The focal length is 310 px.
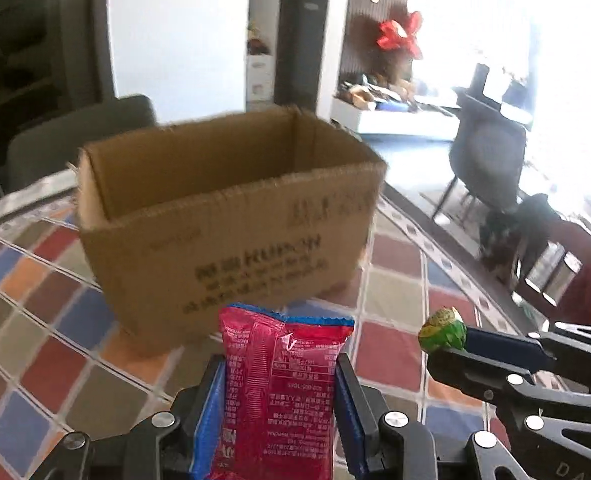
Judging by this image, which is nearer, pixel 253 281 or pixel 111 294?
pixel 111 294

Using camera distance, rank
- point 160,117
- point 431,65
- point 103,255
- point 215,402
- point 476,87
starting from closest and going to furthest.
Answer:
point 215,402, point 103,255, point 160,117, point 431,65, point 476,87

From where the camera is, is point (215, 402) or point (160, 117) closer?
point (215, 402)

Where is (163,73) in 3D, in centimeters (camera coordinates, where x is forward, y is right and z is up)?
(110.4, -54.9, 74.4)

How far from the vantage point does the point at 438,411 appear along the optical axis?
22.7 cm

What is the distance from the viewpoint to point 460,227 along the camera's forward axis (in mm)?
1785

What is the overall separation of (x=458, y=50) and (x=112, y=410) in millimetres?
3737

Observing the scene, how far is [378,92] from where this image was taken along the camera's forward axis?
2238mm

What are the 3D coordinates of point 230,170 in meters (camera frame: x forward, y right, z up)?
(0.332, -0.071, 0.078)

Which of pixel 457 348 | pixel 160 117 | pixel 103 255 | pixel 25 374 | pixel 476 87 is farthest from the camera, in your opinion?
pixel 476 87

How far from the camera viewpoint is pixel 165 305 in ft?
0.689

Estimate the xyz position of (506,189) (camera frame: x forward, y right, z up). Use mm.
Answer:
(1118, 929, 257)

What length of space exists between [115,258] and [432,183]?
2.412 m

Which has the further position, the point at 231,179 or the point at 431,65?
the point at 431,65

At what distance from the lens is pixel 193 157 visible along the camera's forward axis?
0.980 feet

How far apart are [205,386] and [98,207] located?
0.746 ft

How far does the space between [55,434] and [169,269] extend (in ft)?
0.625

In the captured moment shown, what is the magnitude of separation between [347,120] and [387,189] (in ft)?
6.797

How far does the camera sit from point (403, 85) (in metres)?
2.394

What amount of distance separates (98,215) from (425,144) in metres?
3.147

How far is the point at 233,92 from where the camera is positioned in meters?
1.341

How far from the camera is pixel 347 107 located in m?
2.289

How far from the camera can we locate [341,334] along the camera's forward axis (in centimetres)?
10.9
